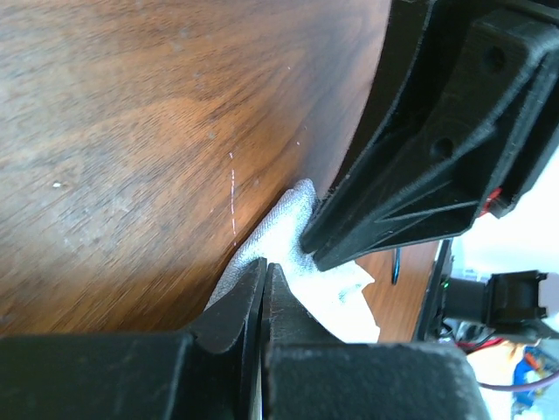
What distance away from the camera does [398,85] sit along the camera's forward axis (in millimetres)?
138

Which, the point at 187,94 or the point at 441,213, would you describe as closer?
the point at 187,94

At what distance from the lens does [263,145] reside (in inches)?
6.23

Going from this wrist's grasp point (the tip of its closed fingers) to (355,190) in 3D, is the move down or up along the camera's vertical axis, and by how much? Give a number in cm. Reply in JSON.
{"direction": "up", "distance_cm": 3.5}

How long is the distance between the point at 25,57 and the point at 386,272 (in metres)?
0.307

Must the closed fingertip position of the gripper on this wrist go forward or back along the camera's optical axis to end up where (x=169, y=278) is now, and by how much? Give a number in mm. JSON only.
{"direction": "back", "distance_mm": 28}

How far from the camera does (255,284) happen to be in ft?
0.368

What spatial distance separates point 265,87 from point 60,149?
0.095 metres

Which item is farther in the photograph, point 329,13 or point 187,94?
point 329,13

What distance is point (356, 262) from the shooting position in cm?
26.1

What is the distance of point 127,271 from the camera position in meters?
0.107

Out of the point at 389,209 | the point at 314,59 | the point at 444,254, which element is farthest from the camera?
the point at 444,254

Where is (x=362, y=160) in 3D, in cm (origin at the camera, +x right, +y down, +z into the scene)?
(3.6, -2.4, 15.6)

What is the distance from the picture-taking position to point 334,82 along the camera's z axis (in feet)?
0.701

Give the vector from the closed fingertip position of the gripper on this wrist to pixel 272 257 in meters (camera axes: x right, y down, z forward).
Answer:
(0.002, -0.004, 0.009)

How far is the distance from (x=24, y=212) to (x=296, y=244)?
11.5 cm

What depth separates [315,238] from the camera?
0.565 feet

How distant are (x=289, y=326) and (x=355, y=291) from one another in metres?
0.150

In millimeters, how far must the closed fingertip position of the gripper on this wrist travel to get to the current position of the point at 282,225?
24

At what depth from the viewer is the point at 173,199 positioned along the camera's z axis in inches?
4.69

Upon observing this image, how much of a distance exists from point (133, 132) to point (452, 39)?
0.119 metres

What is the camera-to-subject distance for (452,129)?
4.72 inches

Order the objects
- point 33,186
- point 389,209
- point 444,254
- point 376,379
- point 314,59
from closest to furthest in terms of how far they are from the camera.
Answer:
point 376,379
point 33,186
point 389,209
point 314,59
point 444,254

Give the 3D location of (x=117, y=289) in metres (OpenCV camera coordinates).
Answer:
(-0.052, 0.023, 0.104)

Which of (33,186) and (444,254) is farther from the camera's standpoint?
(444,254)

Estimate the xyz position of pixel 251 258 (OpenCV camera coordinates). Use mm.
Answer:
(-15, 20, 146)

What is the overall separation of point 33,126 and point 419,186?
12.8 cm
